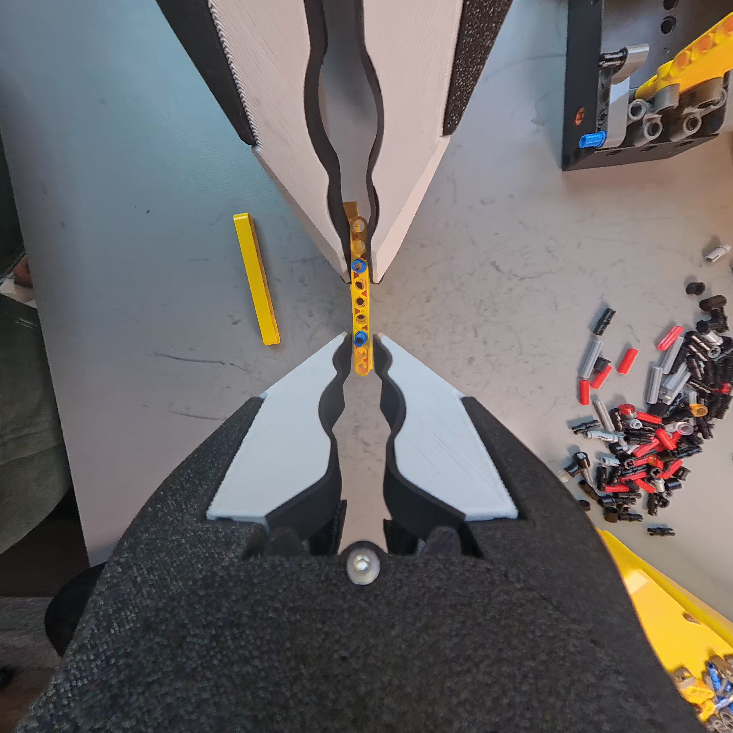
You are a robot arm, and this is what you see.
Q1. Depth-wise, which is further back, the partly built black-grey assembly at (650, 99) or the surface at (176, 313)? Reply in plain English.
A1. The surface at (176, 313), by depth.

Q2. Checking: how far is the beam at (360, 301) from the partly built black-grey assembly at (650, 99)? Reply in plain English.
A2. They're about 15.0 cm apart.

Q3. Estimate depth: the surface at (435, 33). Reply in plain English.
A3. Somewhere near 7.8 cm.

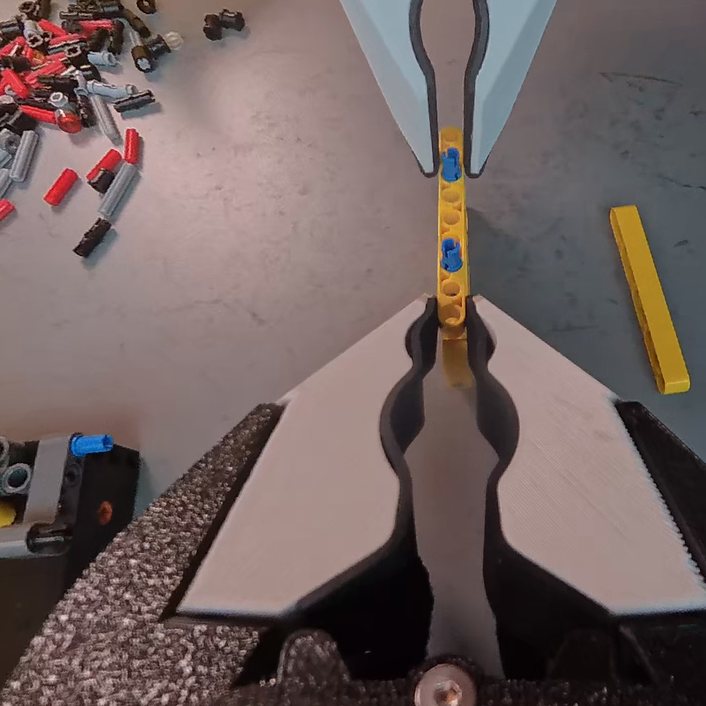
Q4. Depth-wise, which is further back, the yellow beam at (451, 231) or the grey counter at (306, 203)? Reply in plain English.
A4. The grey counter, by depth.

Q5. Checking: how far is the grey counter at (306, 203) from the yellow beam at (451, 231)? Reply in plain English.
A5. They're about 8.2 cm apart.

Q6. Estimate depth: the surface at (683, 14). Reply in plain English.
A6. Somewhere near 21.3 cm.

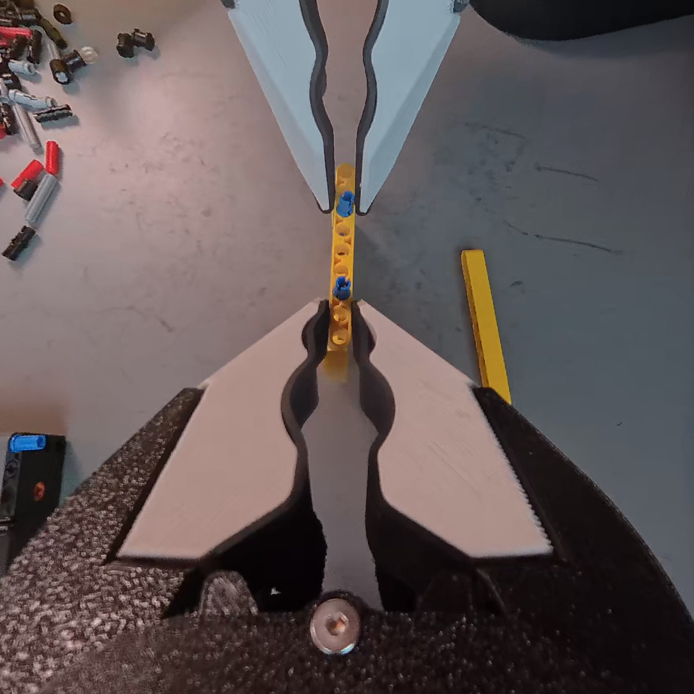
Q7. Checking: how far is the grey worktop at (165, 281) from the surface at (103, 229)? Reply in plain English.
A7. They're about 3.9 cm apart.

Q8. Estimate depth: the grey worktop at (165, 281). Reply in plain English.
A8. Somewhere near 19.0 cm.

